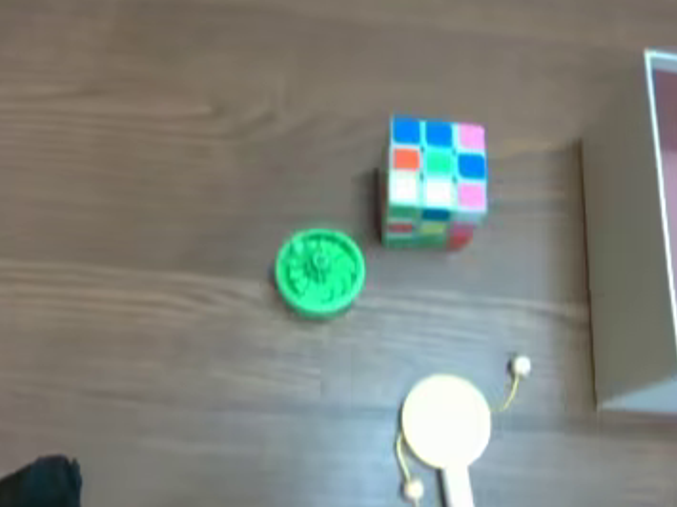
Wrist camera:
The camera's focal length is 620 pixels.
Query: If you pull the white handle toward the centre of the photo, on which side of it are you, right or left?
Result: Left
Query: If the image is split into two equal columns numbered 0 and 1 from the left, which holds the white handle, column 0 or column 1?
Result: Column 1
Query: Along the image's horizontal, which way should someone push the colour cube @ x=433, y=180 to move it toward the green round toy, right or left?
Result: Left
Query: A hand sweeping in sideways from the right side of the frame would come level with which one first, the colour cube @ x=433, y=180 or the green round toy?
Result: The colour cube
